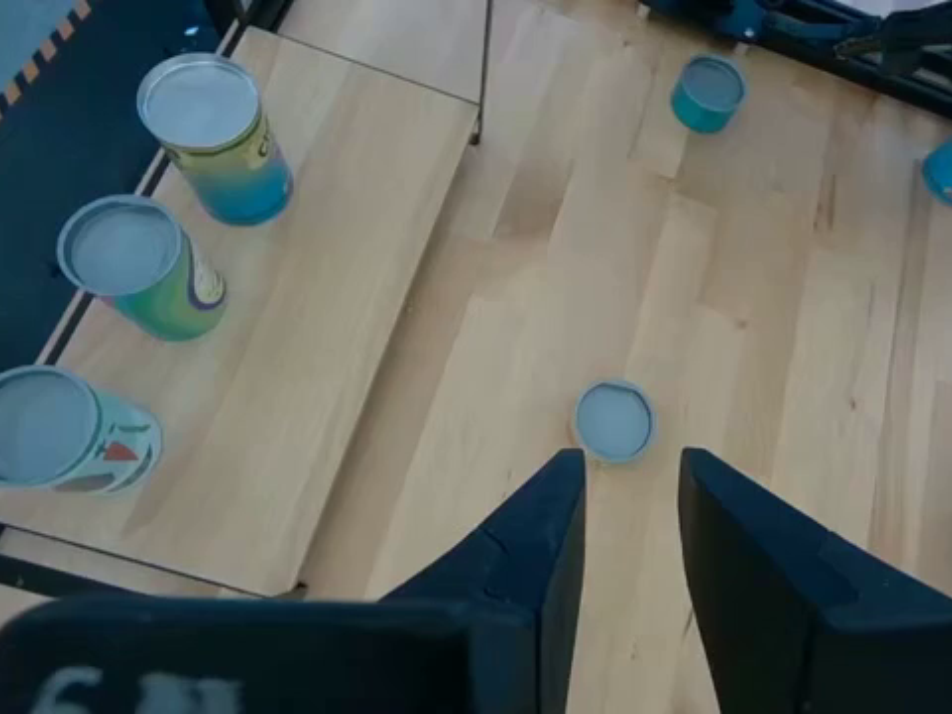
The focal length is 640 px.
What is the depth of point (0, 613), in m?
0.416
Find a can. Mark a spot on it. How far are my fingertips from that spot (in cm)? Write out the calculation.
Where the fingertips would meet: pixel (628, 475), depth ≈ 11.0 cm
Can: pixel (199, 106), depth ≈ 38.8 cm
Ahead = object depth - fingertip depth = 38.8 - 11.0 = 27.8 cm
Right of the fingertips ≈ -23.6 cm
Down from the fingertips ≈ -17.6 cm
Straight-line distance = sqrt(ahead^2 + right^2 + down^2) = sqrt(27.8^2 + (-23.6)^2 + (-17.6)^2) = 40.5 cm
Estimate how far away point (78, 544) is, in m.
0.398
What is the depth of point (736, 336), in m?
0.567
